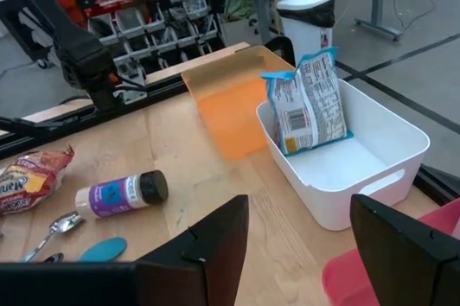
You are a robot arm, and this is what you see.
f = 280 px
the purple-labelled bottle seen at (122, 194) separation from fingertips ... 33.5cm.
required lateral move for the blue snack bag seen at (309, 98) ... Right.
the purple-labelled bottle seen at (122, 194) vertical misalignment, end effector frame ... Down by 11.9cm.
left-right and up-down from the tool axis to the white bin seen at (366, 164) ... Right by 11.9cm / down by 8.8cm.
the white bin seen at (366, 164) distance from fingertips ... 29.9cm.
